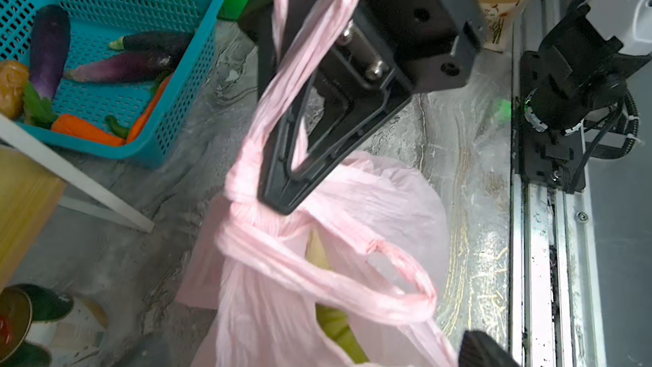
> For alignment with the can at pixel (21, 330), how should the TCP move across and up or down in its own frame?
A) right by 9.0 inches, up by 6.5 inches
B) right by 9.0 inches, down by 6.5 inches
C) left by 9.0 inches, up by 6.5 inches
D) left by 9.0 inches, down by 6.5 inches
D
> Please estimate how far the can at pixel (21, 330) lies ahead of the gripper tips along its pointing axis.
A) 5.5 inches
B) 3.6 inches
A
